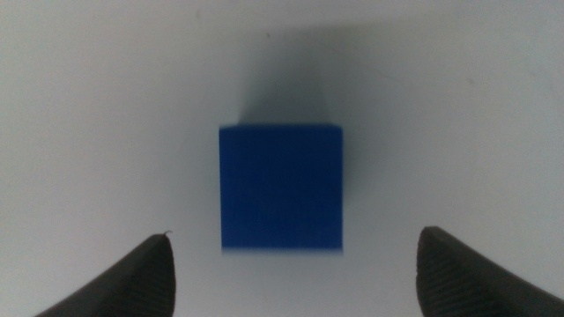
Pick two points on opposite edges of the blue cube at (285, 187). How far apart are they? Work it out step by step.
Actual size: about 5.0 cm
Edge pixels: (220, 187), (342, 187)
Apparent size = 342 - 220 = 122 px
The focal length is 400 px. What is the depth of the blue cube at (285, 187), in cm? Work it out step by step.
Distance from the camera = focal length * actual size / apparent size = 400 * 5.0 / 122 = 16.4 cm
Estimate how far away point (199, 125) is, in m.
0.21
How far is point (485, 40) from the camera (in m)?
0.20
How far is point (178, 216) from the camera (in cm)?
21.2
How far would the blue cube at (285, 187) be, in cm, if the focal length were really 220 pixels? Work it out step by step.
Distance from the camera = focal length * actual size / apparent size = 220 * 5.0 / 122 = 9.0 cm
